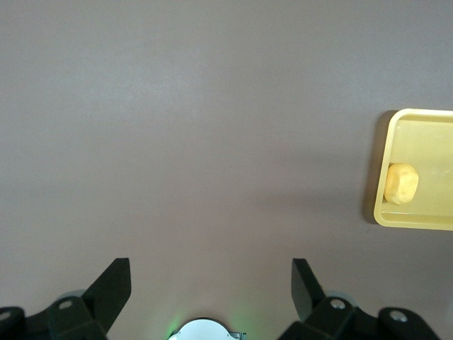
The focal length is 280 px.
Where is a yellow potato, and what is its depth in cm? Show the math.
Position in the image: (401, 182)
Edge pixels: (397, 204), (405, 164)
Size in pixels = sqrt((405 - 397)^2 + (204 - 164)^2) = 41 px
True size ≈ 8.8 cm
Distance = focal length * true size / size in pixels = 280 * 8.8 / 41 = 60.1 cm
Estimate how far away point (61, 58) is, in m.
0.588
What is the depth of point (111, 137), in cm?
61.9
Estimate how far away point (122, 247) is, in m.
0.672
